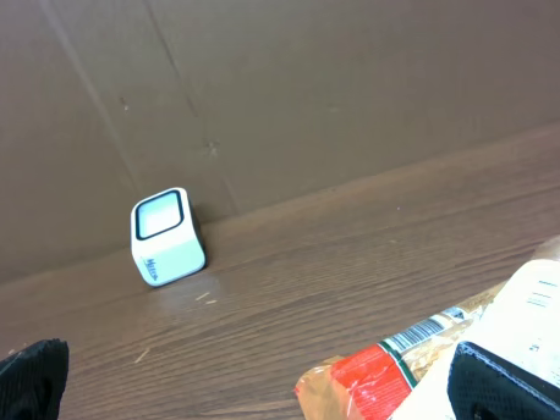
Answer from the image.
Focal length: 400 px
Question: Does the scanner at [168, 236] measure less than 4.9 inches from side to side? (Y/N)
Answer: Y

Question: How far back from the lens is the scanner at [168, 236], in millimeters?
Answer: about 530 millimeters

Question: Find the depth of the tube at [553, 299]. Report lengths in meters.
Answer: about 0.222 meters

